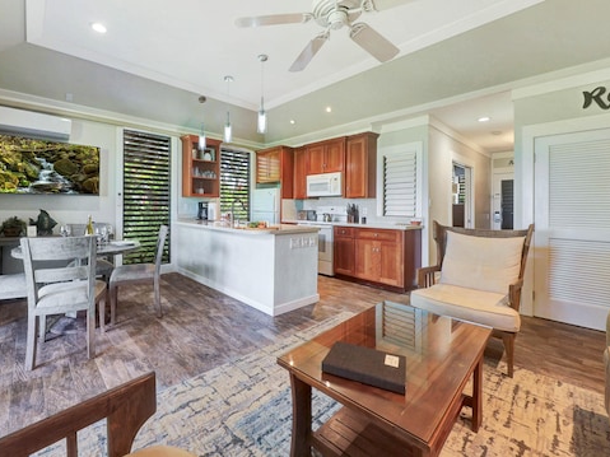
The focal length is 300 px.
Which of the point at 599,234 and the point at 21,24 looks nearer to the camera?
the point at 21,24

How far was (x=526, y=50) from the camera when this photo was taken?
3.13 m

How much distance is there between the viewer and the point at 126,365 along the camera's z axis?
199cm

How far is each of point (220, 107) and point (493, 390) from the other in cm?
482

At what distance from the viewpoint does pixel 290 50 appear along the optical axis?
3325mm

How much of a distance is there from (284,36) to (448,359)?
10.3 feet

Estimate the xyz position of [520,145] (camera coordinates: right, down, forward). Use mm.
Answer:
(2301, -905, 3559)

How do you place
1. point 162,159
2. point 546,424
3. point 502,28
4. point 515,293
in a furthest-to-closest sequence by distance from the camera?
point 162,159 → point 502,28 → point 515,293 → point 546,424

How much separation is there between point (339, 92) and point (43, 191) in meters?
4.28

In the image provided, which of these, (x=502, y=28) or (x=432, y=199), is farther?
(x=432, y=199)

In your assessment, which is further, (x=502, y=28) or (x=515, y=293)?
(x=502, y=28)

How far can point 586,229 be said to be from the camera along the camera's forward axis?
3259mm

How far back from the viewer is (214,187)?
17.3 feet

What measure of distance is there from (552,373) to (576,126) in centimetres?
240

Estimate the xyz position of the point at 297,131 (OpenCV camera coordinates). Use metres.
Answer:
(-0.20, -1.88, 5.79)

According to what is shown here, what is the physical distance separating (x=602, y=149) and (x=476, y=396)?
287 cm

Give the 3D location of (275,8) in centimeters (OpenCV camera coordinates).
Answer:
(-28, -194, 260)

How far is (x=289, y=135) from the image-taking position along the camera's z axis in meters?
6.03

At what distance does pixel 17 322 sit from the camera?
2.55 metres

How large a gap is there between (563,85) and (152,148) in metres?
5.25

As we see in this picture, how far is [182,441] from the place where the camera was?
140cm

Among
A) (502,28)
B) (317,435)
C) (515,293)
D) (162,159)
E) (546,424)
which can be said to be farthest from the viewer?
(162,159)

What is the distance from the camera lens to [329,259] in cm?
511
